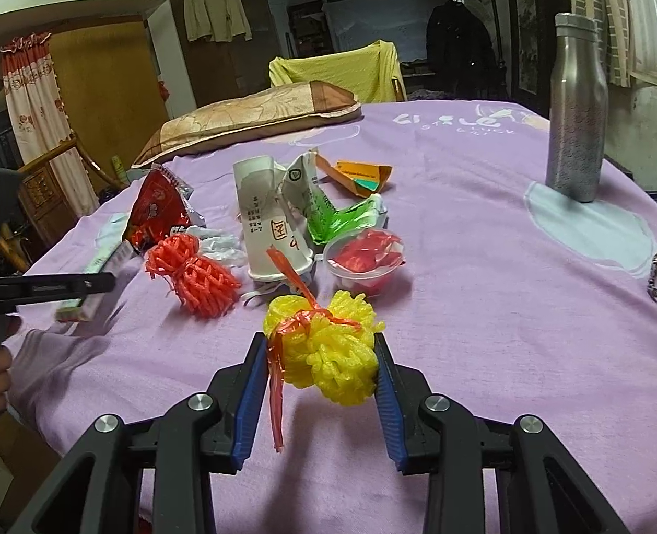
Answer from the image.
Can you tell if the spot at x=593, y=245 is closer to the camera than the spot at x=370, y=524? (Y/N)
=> N
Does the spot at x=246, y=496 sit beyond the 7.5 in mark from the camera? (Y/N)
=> N
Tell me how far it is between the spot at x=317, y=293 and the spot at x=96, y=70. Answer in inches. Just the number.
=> 96.9
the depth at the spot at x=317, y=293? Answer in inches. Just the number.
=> 9.2
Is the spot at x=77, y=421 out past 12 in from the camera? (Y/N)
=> N
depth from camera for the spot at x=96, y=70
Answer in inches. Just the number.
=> 58.4
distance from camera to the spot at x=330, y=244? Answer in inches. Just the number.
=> 9.2
